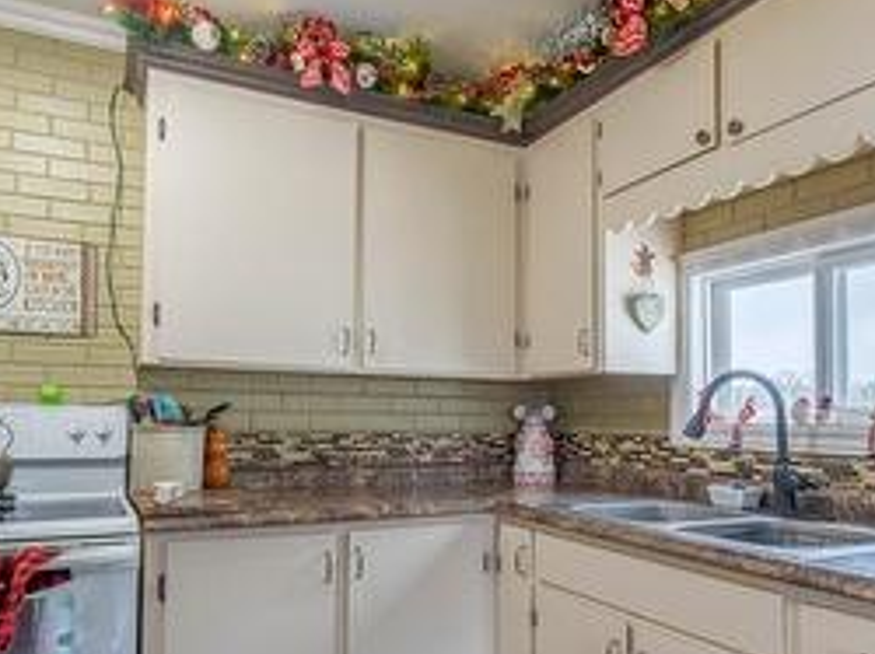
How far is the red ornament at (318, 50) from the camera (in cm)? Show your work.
Endpoints: (320, 16), (320, 88)
True span ≈ 22.8 cm
Span in the image = 88 − 16 = 72 px
Focal length ≈ 770 px
Depth = focal length × true span / span in the image = 770 × 22.8 / 72 = 243.8 cm
